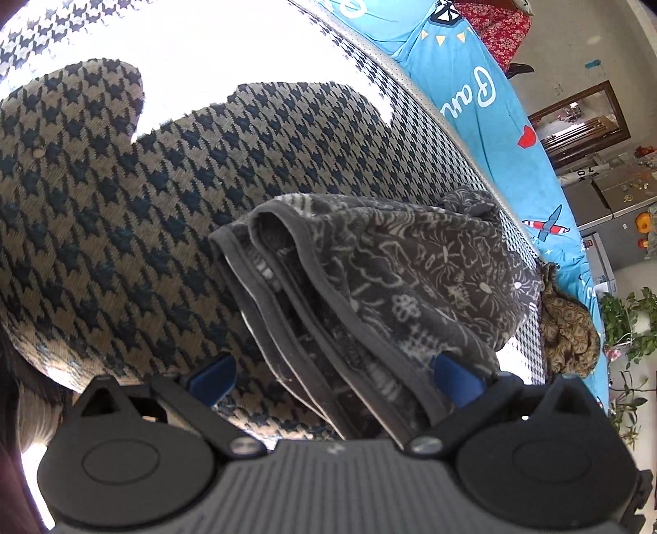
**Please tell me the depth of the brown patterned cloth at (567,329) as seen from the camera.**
The depth is 59.1cm.

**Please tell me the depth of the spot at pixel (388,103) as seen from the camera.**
The depth is 37.6cm.

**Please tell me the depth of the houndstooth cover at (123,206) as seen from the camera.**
The depth is 13.7cm.

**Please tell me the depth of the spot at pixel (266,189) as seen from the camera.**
The depth is 20.9cm.

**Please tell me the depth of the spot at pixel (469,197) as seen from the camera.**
The depth is 34.2cm.

